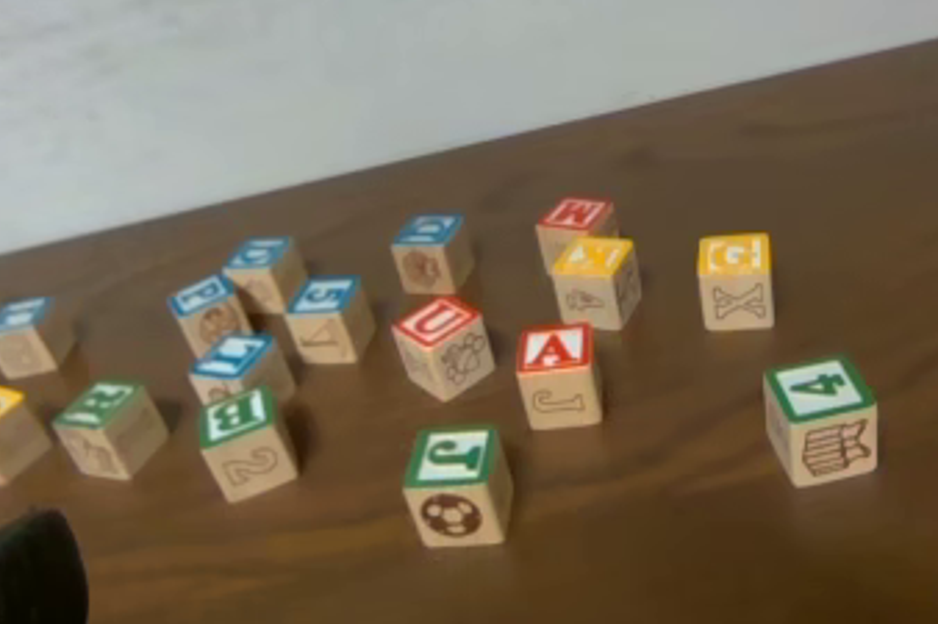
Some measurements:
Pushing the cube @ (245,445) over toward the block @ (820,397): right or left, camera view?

right

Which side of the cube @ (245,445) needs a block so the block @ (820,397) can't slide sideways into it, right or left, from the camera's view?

right

